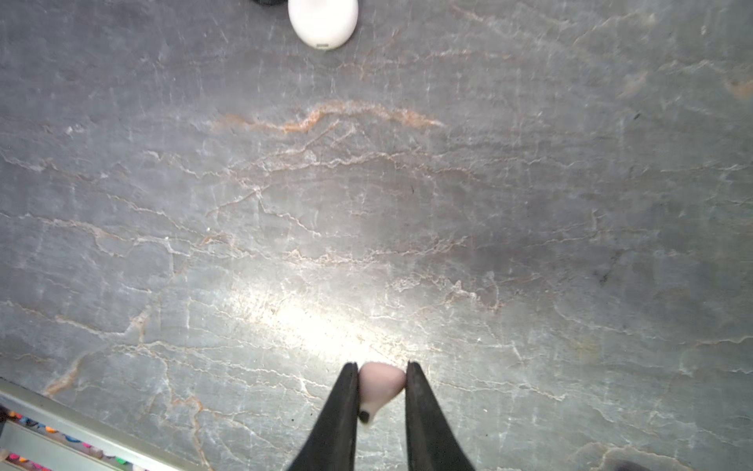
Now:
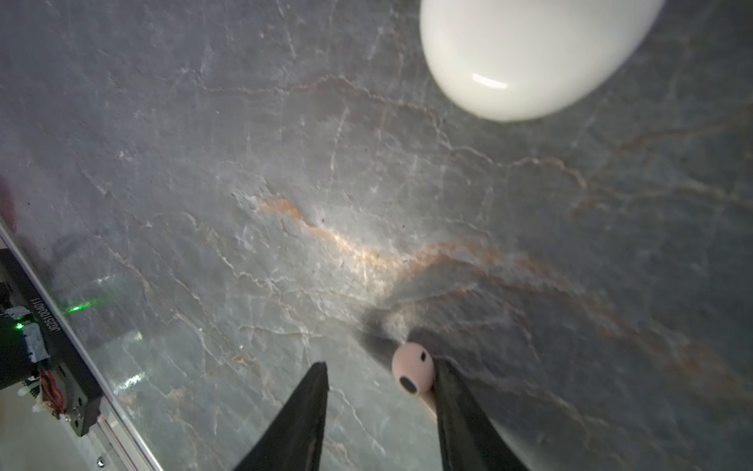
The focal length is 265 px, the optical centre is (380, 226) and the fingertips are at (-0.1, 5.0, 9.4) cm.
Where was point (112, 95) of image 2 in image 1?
[61, 88]
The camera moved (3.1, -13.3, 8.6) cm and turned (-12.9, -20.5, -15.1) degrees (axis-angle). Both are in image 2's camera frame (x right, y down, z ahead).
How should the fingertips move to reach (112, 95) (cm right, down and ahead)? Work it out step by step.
Same point in image 1: (61, 88)
Lens distortion: small
Corrected for the turn = (61, 88) rotated by (12.9, 20.5, 15.1) degrees = (241, -6)
Shift in x = 241 - 112 = 129 px
Pixels from centre = 241 - 380 = -139 px
Depth = (focal length * move right - pixels from centre * move ahead) / shift = (265 * 3.1 - (-139) * 8.6) / 129 = (821.5 - (-1195.4)) / 129 = 2016.9 / 129 = 15.6 cm
Right of the camera: about -15.9 cm
Down from the camera: about -7.2 cm
From the fingertips = (right, down, depth) - fingertips = (-15.9, -7.2, 15.6) - (-0.1, 5.0, 9.4) = (-15.8, -12.2, 6.2) cm
Is that point where the fingertips would close? no
